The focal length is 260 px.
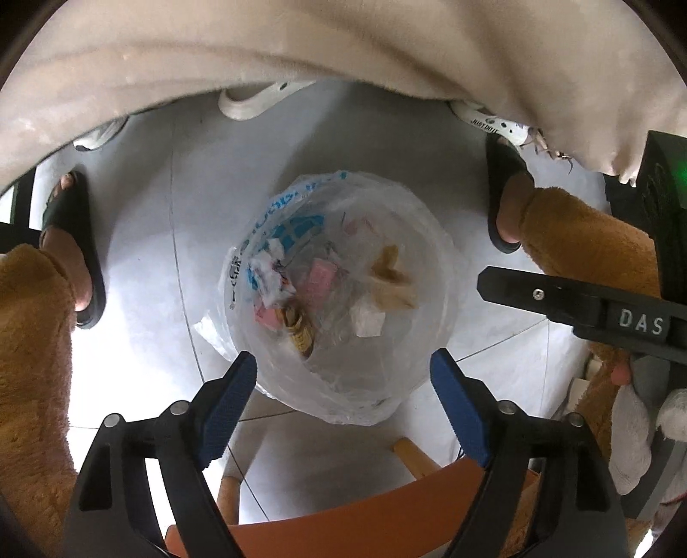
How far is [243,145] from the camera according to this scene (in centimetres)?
35.4

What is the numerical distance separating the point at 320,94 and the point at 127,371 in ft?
1.92

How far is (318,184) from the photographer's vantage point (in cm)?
24.0

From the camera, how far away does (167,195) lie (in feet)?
1.07

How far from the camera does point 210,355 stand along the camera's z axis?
14.08 inches

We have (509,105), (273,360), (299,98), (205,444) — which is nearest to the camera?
(205,444)

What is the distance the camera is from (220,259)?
35.7cm

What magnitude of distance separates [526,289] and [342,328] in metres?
0.29

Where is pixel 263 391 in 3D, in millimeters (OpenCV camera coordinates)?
(-76, 97, 225)

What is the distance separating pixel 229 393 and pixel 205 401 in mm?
11

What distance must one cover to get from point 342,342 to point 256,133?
35.5cm

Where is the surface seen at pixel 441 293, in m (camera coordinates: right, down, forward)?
(0.110, 0.007, 0.290)

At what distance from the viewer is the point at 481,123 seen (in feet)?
1.48

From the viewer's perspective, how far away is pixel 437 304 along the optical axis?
296 mm

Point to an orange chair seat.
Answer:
(365, 515)

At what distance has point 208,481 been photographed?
35.5cm

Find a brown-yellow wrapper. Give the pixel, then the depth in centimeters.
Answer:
(301,331), 32.9 centimeters

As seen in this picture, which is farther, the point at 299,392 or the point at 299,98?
the point at 299,98
